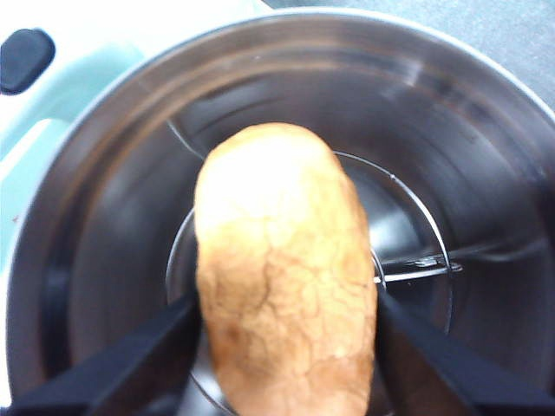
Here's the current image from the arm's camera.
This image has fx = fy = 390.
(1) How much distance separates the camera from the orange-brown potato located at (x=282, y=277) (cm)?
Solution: 9.5 cm.
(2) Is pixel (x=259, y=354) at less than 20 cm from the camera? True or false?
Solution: True.
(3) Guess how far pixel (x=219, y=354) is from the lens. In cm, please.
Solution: 9.9 cm.
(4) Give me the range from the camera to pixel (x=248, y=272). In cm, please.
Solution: 9.6 cm.
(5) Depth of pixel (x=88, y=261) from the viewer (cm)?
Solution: 11.6 cm.
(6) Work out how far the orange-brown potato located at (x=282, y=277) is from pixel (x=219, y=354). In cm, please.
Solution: 2.6 cm.
